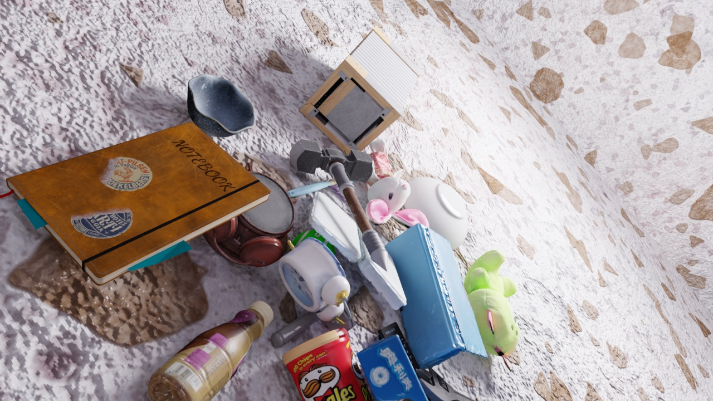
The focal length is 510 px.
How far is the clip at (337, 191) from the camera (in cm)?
92.5
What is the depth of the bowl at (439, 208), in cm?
108.5
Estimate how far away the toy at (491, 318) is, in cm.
96.6
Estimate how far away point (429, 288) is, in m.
0.821
